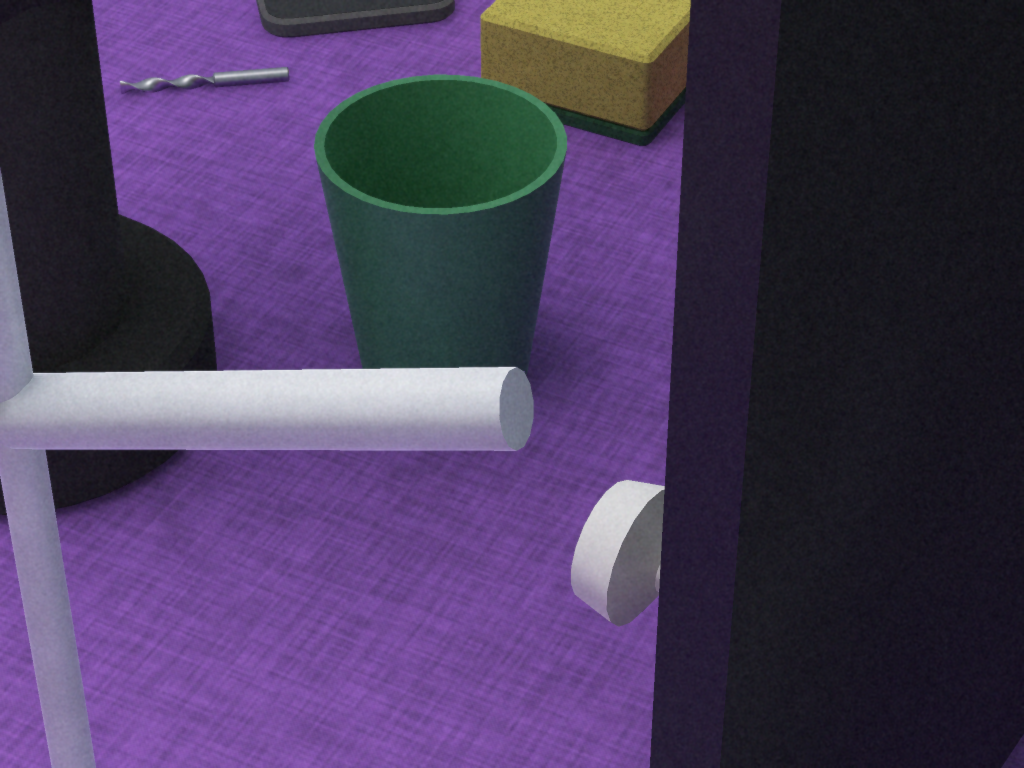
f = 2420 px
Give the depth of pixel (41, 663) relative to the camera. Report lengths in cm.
45.3 cm
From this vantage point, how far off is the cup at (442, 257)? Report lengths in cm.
69.5 cm
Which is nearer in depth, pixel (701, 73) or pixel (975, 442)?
Pixel (701, 73)
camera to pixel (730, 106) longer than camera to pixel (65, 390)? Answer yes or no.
No
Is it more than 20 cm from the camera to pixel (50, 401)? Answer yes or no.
Yes
